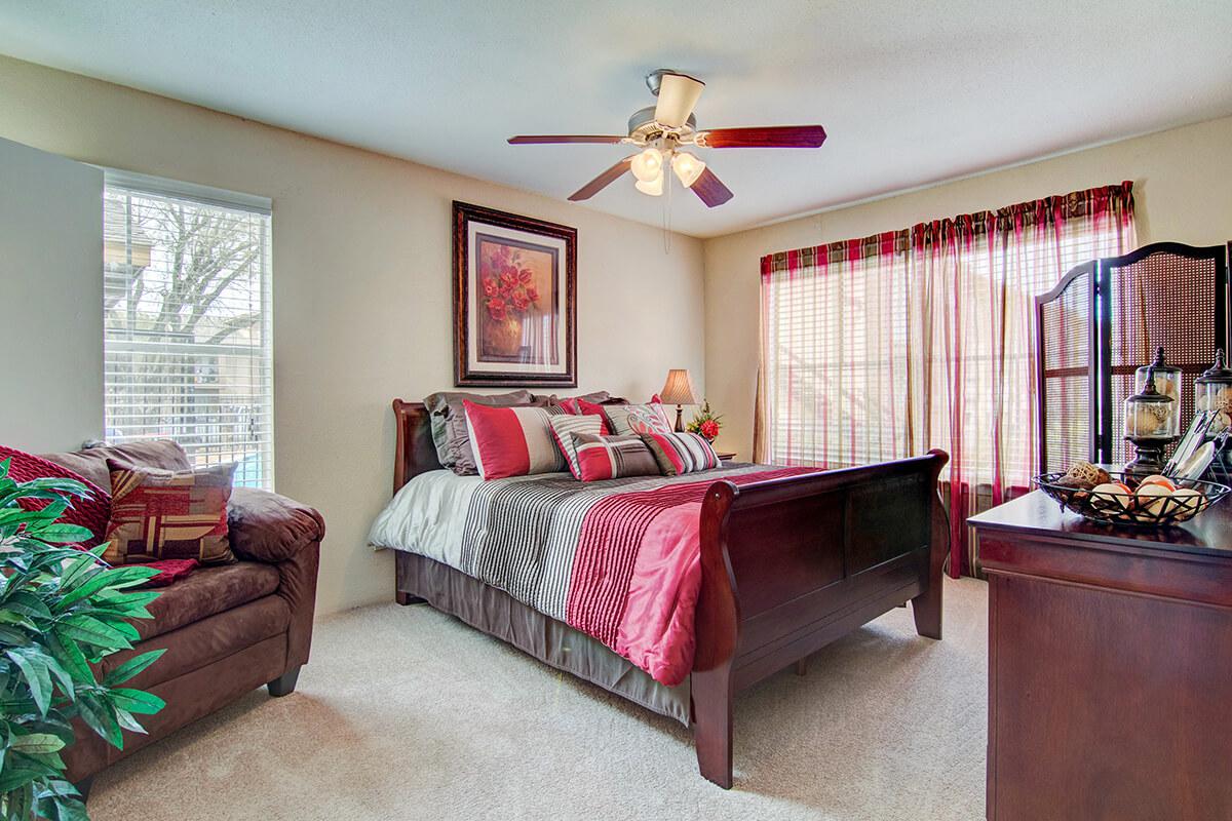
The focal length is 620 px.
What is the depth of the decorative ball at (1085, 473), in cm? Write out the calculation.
Opposite edges: (1063, 474), (1111, 479)
Actual size ≈ 11.2 cm
Apparent size = √((1111 - 1063)² + (479 - 474)²) = 48 px
Depth = focal length · actual size / apparent size = 620 · 11.2 / 48 = 144.7 cm
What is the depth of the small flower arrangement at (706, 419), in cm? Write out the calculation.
Opposite edges: (709, 404), (691, 433)
Actual size ≈ 25.9 cm
Apparent size = √((709 - 691)² + (433 - 404)²) = 34 px
Depth = focal length · actual size / apparent size = 620 · 25.9 / 34 = 472.3 cm
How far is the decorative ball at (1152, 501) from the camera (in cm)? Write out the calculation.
Opposite edges: (1136, 501), (1172, 501)
Actual size ≈ 7.6 cm
Apparent size = 1172 - 1136 = 36 px
Depth = focal length · actual size / apparent size = 620 · 7.6 / 36 = 130.9 cm
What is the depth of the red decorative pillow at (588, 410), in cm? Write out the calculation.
Opposite edges: (559, 402), (611, 429)
Actual size ≈ 35.8 cm
Apparent size = √((611 - 559)² + (429 - 402)²) = 59 px
Depth = focal length · actual size / apparent size = 620 · 35.8 / 59 = 376.2 cm
